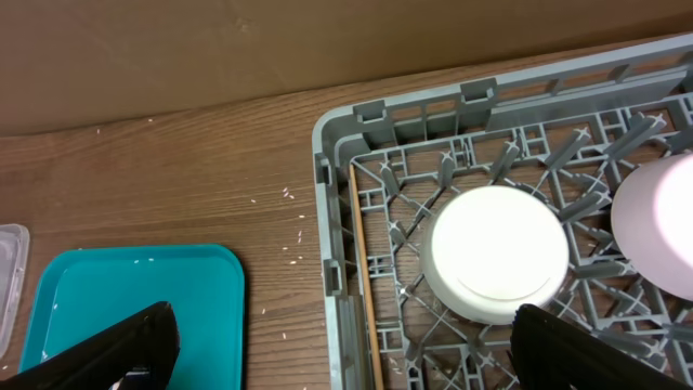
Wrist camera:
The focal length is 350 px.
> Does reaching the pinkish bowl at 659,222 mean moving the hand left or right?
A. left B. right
B. right
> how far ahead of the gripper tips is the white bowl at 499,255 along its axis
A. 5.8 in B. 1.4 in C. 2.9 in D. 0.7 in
A. 5.8 in
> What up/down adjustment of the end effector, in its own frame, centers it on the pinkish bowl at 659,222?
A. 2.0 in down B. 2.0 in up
A. 2.0 in down
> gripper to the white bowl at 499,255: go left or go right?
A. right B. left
A. right
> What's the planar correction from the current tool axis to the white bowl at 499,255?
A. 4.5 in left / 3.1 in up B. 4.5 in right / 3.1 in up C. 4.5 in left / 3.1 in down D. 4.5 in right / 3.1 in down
D. 4.5 in right / 3.1 in down
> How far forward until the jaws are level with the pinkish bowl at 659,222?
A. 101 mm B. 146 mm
B. 146 mm
